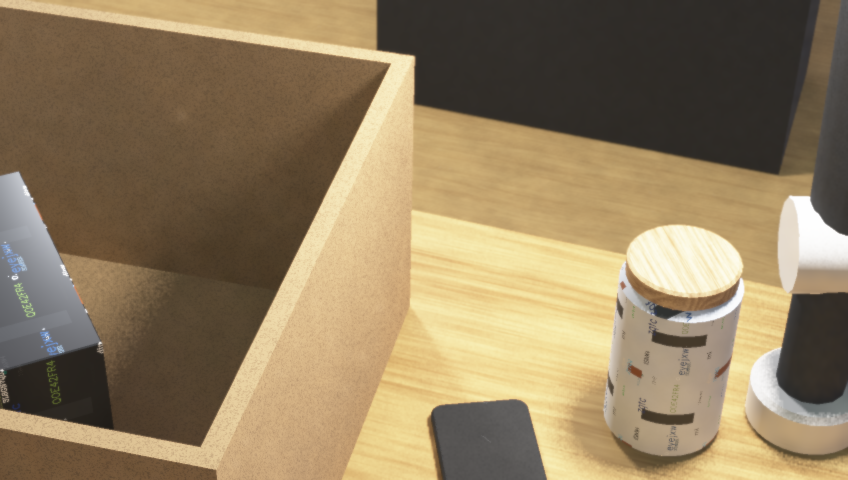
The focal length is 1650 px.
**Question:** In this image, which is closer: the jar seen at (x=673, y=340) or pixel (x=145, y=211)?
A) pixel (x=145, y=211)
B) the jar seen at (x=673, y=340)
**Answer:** B

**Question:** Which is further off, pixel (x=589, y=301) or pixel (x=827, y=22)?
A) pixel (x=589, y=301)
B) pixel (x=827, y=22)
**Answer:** B

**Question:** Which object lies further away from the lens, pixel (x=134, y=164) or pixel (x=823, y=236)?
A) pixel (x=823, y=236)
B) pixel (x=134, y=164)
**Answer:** B

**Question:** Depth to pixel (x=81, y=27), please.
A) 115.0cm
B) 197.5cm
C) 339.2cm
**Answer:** A

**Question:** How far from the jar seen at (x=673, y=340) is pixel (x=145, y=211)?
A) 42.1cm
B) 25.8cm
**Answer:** A

